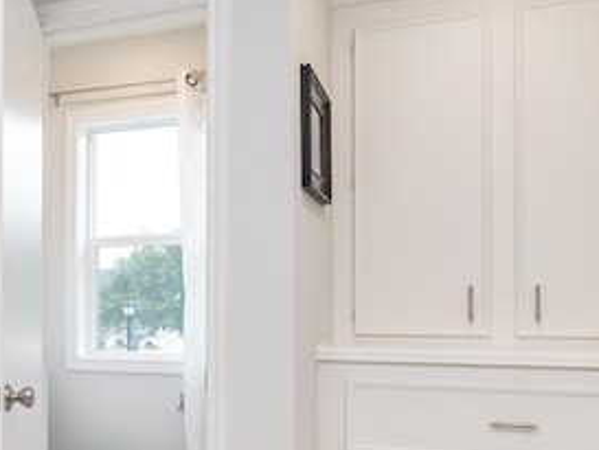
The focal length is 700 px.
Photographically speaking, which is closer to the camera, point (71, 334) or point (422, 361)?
point (422, 361)

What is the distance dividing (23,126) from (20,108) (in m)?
0.04

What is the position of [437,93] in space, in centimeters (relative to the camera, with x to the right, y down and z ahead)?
(47, -45, 264)

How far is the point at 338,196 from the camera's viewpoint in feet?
8.70

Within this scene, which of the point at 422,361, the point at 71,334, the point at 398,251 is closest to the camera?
the point at 422,361

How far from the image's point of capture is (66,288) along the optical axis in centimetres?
329

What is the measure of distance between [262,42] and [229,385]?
98cm

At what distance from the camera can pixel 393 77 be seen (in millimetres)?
2674

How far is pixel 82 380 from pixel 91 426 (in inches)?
8.9

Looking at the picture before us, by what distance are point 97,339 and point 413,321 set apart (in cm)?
159

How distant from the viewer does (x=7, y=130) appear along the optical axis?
159cm

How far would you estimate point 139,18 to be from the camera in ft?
7.10

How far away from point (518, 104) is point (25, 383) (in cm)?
187

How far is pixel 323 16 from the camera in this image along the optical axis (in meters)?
2.60

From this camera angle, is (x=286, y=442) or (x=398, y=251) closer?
(x=286, y=442)

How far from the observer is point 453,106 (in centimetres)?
263

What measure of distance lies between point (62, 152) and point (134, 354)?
106 cm

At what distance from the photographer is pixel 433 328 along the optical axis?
101 inches

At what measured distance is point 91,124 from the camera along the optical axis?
3.37 metres

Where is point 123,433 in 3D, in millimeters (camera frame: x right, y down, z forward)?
(-834, 988, 3133)

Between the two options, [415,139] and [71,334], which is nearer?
[415,139]

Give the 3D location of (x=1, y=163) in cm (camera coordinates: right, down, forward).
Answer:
(-67, -14, 150)

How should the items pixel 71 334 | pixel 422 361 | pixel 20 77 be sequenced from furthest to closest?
pixel 71 334, pixel 422 361, pixel 20 77
